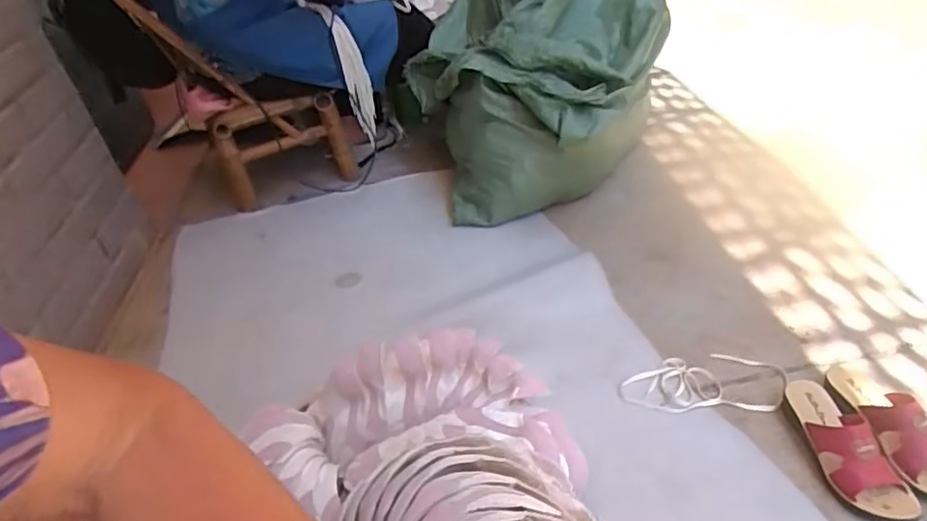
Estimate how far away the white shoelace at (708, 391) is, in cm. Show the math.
Opposite edges: (619, 385), (787, 382)
Real size ≈ 26.5 cm
Apparent size = √((787 - 619)² + (385 - 382)²) = 168 px
Focal length ≈ 630 px
Distance = focal length · real size / apparent size = 630 · 26.5 / 168 = 99.4 cm
